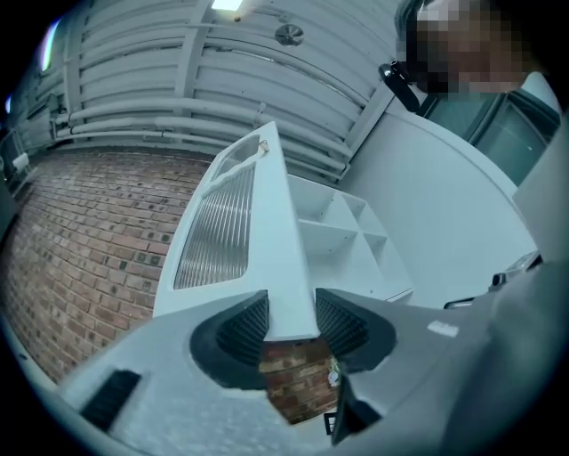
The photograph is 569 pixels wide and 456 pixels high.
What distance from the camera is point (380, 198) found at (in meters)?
1.087

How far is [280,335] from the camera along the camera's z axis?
0.092 metres

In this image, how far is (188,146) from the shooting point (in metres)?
0.991

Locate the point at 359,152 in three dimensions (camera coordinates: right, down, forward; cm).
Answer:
(86.3, -87.8, 136.1)

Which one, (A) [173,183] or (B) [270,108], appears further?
(B) [270,108]

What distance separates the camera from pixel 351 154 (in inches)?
47.15

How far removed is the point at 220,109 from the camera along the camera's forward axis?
77.4 centimetres

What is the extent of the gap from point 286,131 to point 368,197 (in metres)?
1.000

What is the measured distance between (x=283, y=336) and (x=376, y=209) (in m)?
1.361

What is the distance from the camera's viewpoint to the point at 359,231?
23.79 inches

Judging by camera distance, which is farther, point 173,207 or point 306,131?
point 306,131

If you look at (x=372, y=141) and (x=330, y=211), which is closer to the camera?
(x=330, y=211)

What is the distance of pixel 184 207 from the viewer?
2.182ft

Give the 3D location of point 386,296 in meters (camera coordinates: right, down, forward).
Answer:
(0.390, 0.273, 0.421)

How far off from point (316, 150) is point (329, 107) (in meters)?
0.513

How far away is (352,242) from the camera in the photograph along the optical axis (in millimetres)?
622

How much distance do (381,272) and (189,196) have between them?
1254mm
